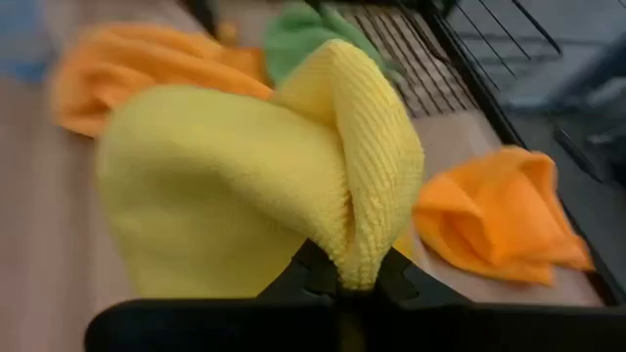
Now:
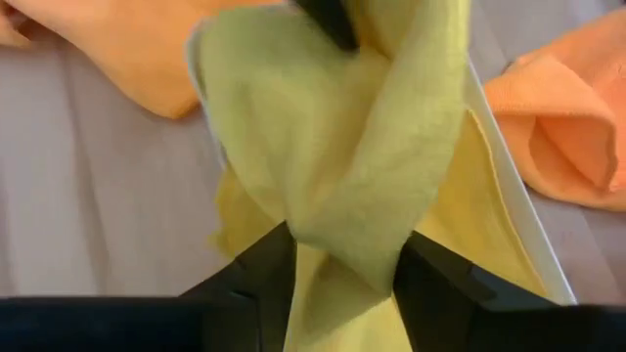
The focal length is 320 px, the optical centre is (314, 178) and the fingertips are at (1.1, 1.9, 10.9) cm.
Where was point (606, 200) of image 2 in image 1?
[495, 271]
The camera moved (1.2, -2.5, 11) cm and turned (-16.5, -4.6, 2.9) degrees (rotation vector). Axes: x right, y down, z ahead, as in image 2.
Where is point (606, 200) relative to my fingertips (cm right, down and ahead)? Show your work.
In image 1: (495, 271)
Lens distortion: small
Without the rotation = (495, 271) rotated by (16.5, 4.6, -2.9) degrees = (525, 169)
Parallax in x = 525 - 606 = -81 px
Pixels from centre = 525 - 314 = 211 px
Depth = (focal length * move right - pixels from centre * move ahead) / parallax = (320 * 1.2 - 211 * 11) / (-81) = (384 - 2321) / (-81) = -1937 / (-81) = 23.9 cm
Right of the camera: about 22.1 cm
Down from the camera: about 1.7 cm
From the fingertips = (right, down, depth) - fingertips = (22.1, 1.7, 23.9) - (1.1, 1.9, 10.9) = (21.0, -0.2, 13.0) cm
Between the fingers? no
